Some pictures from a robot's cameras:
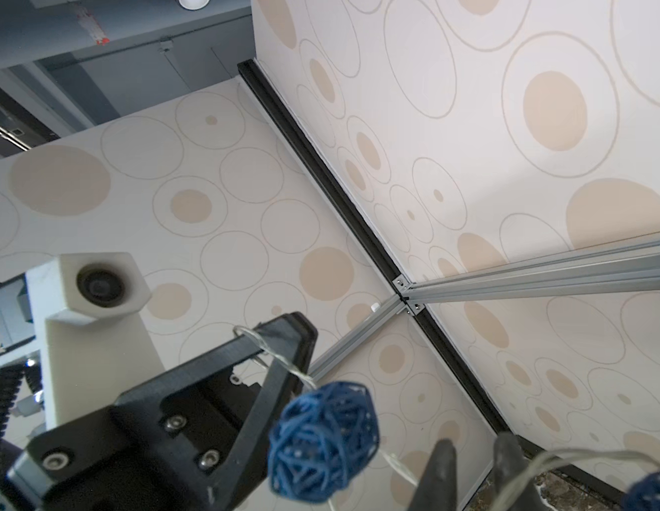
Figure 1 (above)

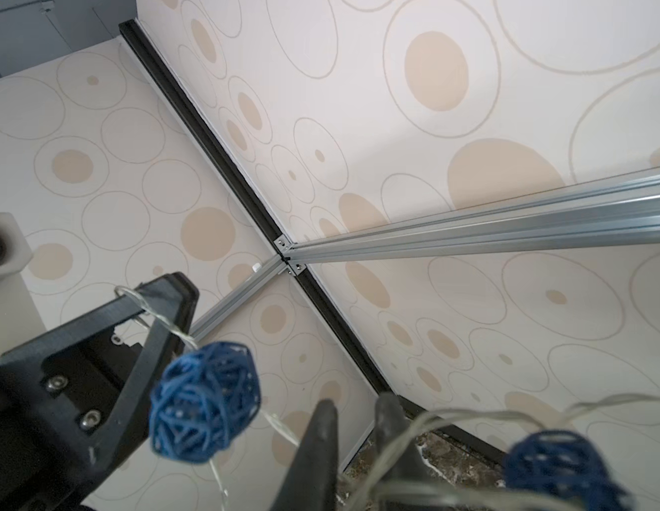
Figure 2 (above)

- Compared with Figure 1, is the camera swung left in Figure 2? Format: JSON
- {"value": "no"}
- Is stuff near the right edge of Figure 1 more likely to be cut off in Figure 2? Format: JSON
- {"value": "no"}
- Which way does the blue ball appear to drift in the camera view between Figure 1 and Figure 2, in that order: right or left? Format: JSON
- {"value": "left"}
